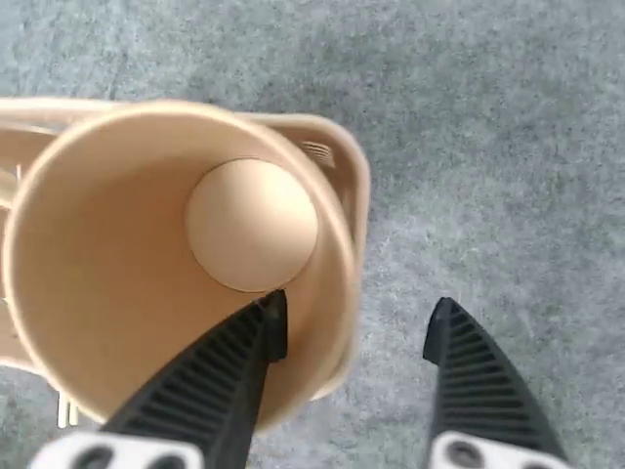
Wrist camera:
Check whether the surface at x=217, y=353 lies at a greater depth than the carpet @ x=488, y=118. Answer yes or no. no
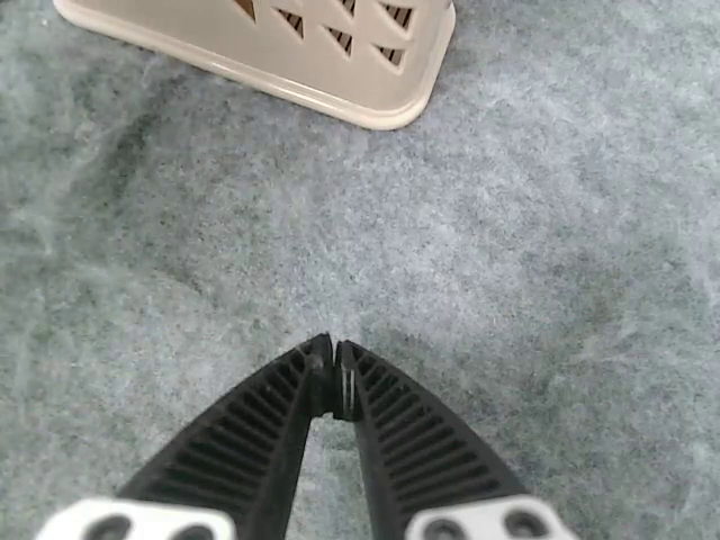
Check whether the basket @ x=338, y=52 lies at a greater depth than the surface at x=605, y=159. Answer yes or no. no
